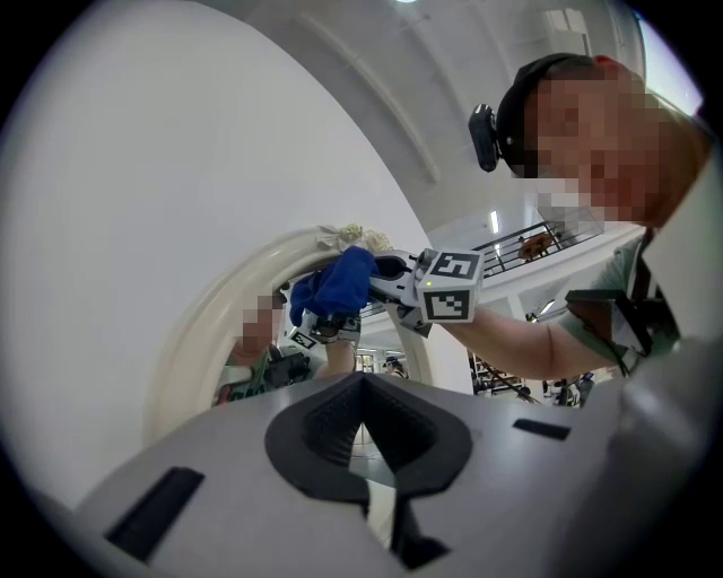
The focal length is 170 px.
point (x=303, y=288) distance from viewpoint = 23.4 centimeters
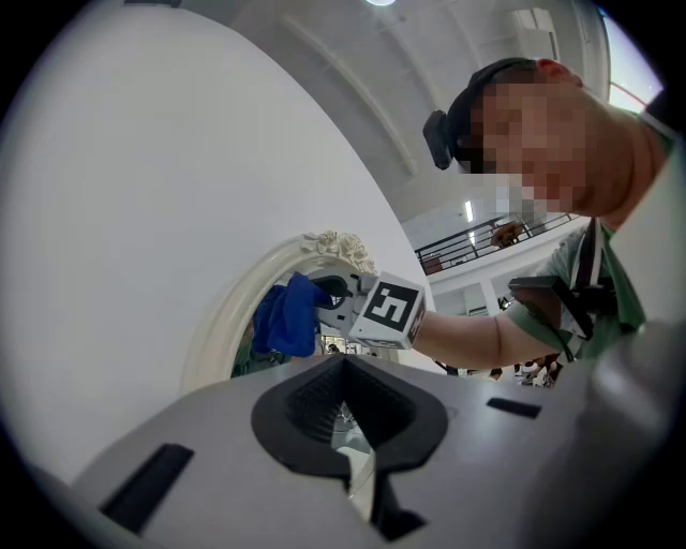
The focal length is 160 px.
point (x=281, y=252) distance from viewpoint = 25.7 centimeters
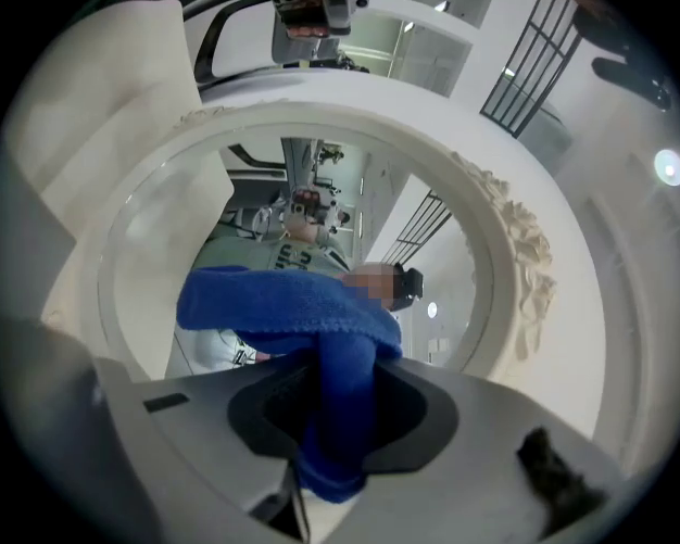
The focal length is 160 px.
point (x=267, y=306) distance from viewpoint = 8.4 centimeters
